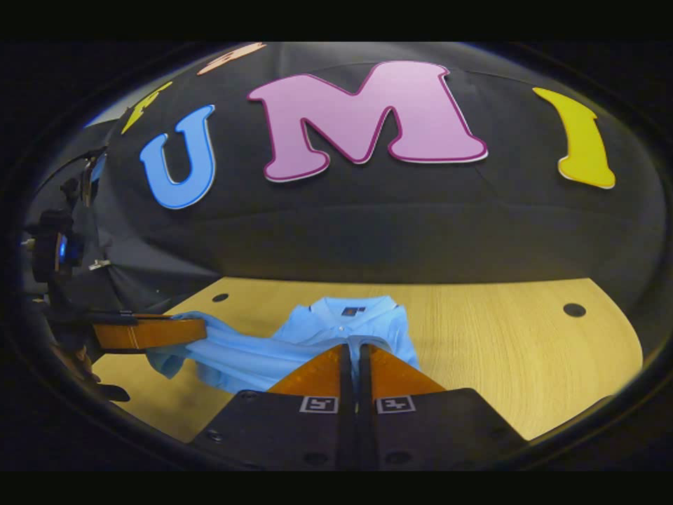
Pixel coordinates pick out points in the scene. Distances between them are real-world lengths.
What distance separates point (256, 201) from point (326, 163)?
0.187 m

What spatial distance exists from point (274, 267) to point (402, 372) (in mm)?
515

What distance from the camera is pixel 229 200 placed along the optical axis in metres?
0.442

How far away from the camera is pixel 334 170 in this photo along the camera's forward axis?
34.3cm

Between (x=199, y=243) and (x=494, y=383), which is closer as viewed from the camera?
(x=494, y=383)

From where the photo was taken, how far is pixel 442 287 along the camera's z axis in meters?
0.444

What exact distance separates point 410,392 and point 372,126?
362 mm

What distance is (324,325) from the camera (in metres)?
0.377

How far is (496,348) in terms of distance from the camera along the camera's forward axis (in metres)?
0.227

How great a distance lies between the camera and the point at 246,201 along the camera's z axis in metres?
0.435

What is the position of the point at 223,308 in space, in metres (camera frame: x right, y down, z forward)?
(-0.320, 0.167, 0.507)

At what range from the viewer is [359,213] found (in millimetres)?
390

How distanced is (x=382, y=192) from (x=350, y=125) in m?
0.147

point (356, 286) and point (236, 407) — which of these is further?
point (356, 286)

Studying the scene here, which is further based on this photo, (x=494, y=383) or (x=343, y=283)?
(x=343, y=283)

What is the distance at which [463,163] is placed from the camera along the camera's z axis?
0.265m

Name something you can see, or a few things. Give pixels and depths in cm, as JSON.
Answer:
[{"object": "collar", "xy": [352, 309], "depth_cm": 41.8}]

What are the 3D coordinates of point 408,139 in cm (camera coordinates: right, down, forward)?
(10.7, -20.6, 27.0)
